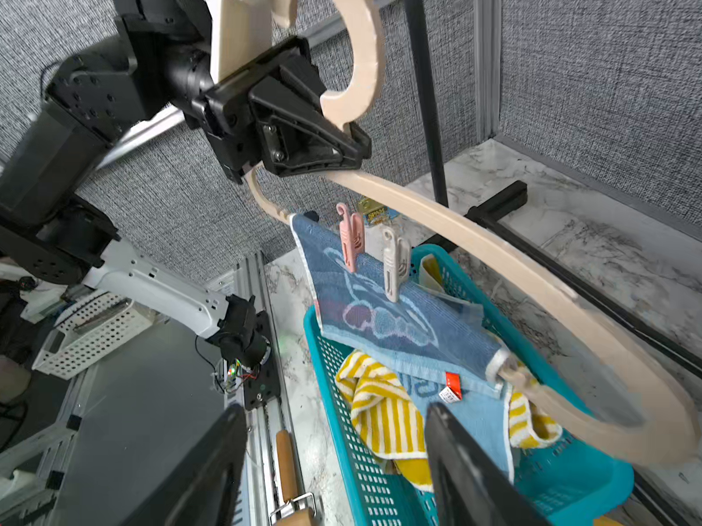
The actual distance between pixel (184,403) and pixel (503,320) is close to 62 centimeters.
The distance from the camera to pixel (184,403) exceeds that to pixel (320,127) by 43 centimeters.
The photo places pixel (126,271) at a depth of 40 centimeters.
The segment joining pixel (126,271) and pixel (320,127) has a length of 38 centimeters.
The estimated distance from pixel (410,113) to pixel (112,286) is 73 centimeters.
